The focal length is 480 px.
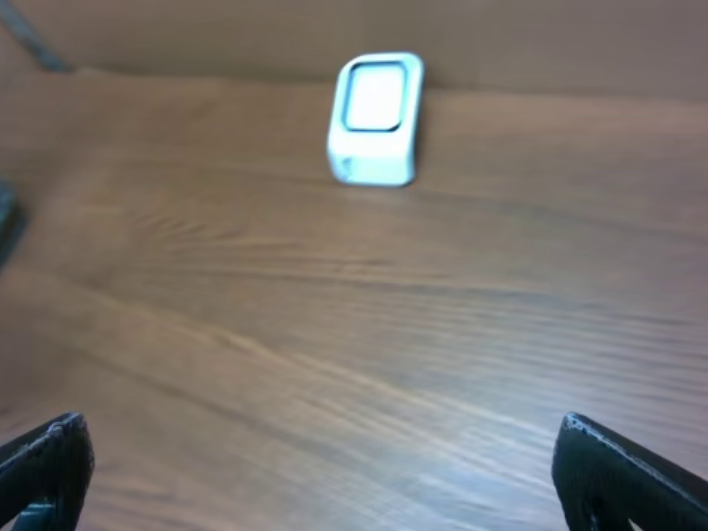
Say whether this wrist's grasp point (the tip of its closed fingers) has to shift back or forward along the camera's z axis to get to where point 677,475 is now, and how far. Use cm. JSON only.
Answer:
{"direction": "back", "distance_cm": 2.5}

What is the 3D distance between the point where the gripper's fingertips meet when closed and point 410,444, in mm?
349

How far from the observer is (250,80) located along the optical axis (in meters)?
0.713

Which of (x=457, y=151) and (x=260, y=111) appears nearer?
(x=457, y=151)

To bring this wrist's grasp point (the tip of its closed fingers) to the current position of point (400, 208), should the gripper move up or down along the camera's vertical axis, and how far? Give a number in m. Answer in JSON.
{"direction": "up", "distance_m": 0.098}

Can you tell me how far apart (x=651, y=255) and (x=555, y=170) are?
0.416ft

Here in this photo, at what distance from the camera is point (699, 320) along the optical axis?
1.369 feet

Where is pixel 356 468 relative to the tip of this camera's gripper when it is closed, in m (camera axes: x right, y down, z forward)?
(0.008, 0.142, 0.323)

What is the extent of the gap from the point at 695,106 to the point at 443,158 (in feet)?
0.849

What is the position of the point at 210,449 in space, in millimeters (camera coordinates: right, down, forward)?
(-139, 178, 453)

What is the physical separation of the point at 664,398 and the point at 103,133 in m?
0.796

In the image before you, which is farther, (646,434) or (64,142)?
(64,142)

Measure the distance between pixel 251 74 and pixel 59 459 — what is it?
728 mm

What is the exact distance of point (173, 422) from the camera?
474mm

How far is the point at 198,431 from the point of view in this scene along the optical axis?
0.464 metres

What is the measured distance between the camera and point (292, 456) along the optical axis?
1.422 feet

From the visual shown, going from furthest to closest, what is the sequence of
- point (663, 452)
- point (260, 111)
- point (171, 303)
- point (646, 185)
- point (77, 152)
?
point (77, 152) > point (260, 111) > point (171, 303) > point (646, 185) > point (663, 452)

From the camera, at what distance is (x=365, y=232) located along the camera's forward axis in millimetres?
534

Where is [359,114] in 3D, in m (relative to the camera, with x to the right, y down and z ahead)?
(0.005, -0.166, 0.525)

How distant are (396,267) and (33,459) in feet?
1.449

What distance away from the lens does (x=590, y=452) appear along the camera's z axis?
3.33 inches

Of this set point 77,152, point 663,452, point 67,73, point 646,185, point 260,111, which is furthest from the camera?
point 67,73

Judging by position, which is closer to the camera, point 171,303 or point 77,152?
point 171,303

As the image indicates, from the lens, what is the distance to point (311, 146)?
61.4 centimetres

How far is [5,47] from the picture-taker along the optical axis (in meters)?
0.878

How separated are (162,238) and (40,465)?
56.0cm

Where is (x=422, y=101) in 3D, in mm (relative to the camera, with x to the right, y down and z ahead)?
(85, -208, 609)
